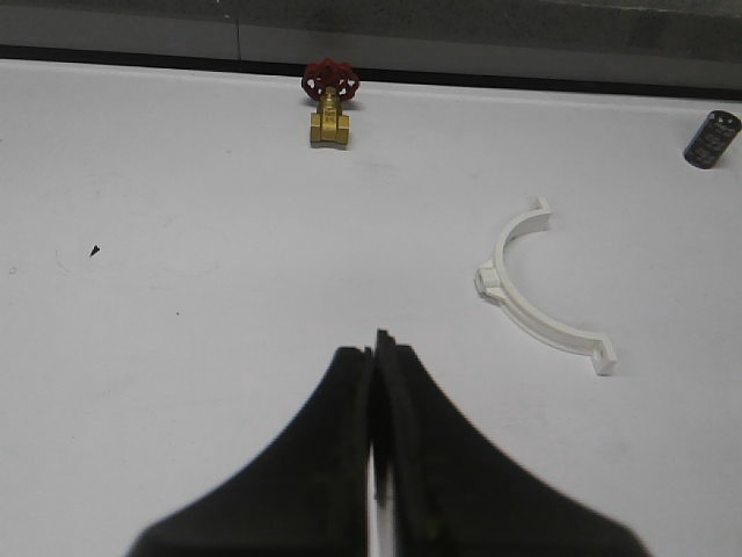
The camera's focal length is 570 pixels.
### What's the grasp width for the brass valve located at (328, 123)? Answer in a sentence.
In reality, the brass valve located at (328, 123) is 3.0 cm wide.

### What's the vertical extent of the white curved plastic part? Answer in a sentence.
The white curved plastic part stands 2.0 cm high.

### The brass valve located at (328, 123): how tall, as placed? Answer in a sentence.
The brass valve located at (328, 123) rises 2.6 cm from the table.

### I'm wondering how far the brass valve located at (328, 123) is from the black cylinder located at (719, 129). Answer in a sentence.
The distance from the black cylinder located at (719, 129) to the brass valve located at (328, 123) is 34.2 cm.

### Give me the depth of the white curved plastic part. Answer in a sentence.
The z-distance from the camera to the white curved plastic part is 40.7 cm.

